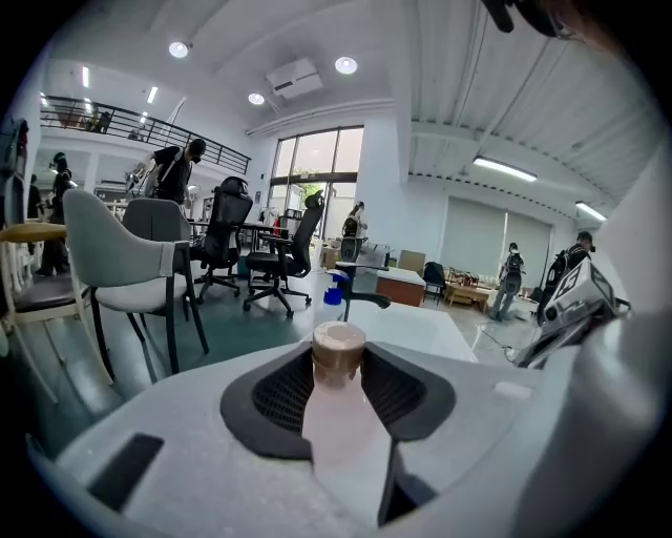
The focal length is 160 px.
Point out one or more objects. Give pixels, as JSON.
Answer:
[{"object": "tan cap", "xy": [338, 346]}, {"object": "bottle", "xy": [338, 405]}]

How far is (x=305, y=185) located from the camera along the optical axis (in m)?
5.069

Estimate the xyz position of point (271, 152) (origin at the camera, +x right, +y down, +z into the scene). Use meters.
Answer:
(-2.459, -4.288, 5.027)

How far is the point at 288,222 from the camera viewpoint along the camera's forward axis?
275.2cm

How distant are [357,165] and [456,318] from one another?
4.600 metres

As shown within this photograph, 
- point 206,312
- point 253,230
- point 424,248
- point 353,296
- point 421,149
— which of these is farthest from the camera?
point 424,248

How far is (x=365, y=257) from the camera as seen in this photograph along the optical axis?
13.078 ft

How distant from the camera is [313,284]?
2.307 meters

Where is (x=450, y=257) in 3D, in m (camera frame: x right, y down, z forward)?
(2.887, -0.193, 3.479)

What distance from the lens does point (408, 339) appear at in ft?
1.354

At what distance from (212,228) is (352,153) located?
15.285 ft

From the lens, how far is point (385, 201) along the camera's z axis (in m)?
3.875

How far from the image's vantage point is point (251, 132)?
15.346ft

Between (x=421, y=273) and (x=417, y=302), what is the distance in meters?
2.797

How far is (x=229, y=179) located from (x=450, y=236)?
4.448m

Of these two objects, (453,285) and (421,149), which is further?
(453,285)

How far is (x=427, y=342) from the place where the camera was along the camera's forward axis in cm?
39.3

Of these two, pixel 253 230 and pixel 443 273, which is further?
pixel 443 273
